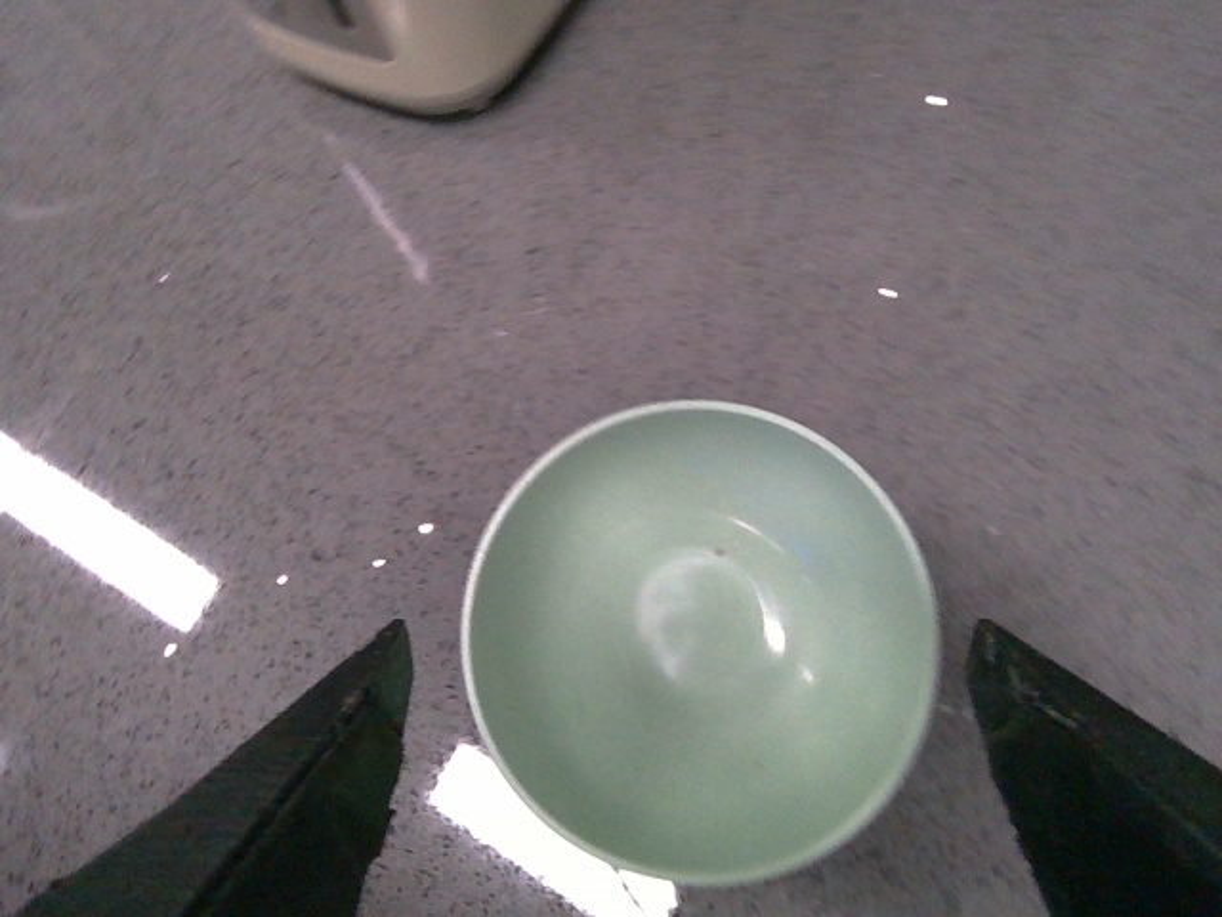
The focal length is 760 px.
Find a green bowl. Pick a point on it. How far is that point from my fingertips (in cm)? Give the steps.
Where the fingertips would meet: pixel (671, 639), depth ≈ 10.0 cm
Green bowl: pixel (701, 616), depth ≈ 25.2 cm
Forward = object depth - fingertip depth = 25.2 - 10.0 = 15.2 cm
Right of the fingertips ≈ 2.2 cm
Down from the fingertips ≈ 2.7 cm
Distance = sqrt(forward^2 + right^2 + down^2) = sqrt(15.2^2 + 2.2^2 + 2.7^2) = 15.6 cm
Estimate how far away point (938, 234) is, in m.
0.317
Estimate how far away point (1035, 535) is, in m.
0.272
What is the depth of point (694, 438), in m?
0.221
